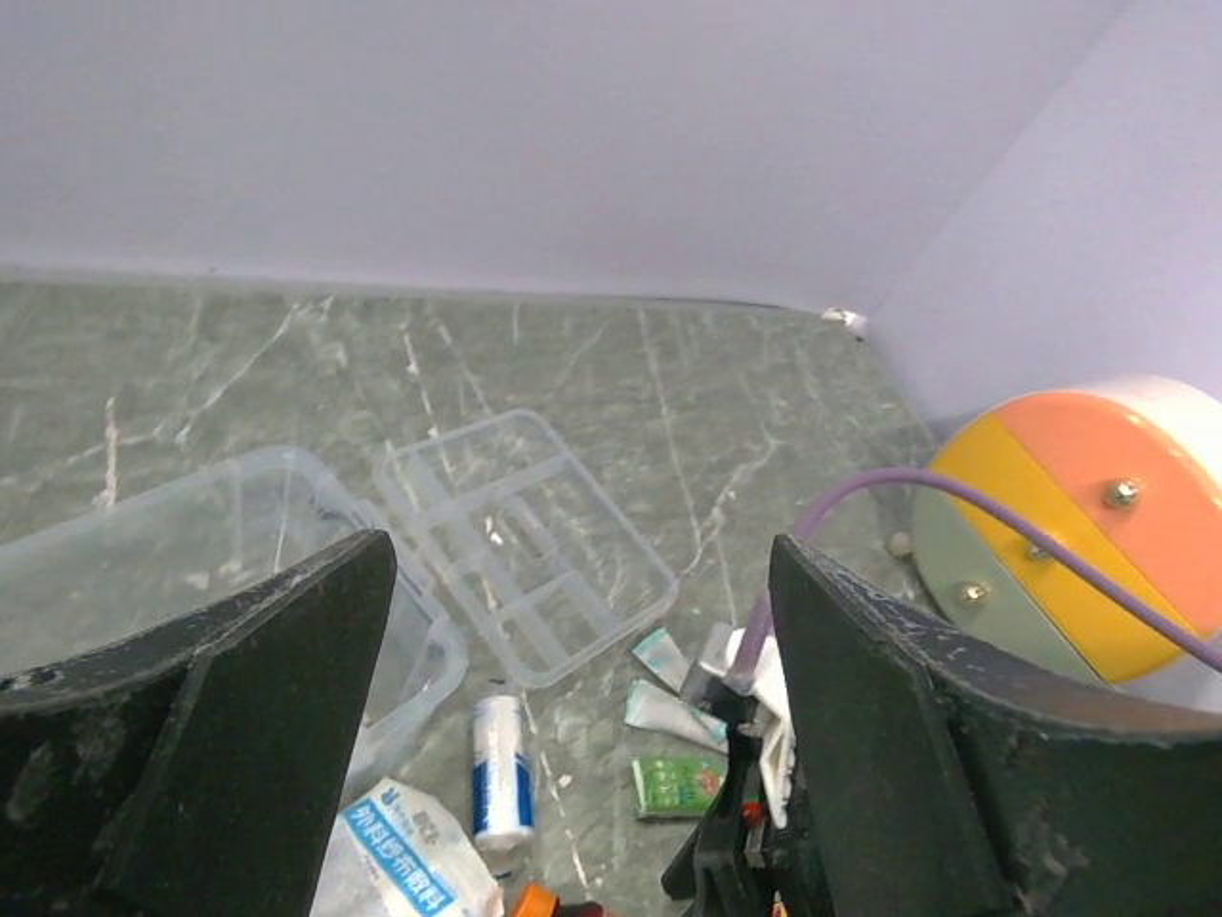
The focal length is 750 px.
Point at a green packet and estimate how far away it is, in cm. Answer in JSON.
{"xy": [676, 788], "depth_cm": 47.0}
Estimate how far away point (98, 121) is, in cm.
50.5
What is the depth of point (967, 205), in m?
0.901
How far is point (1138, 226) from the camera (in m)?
0.745
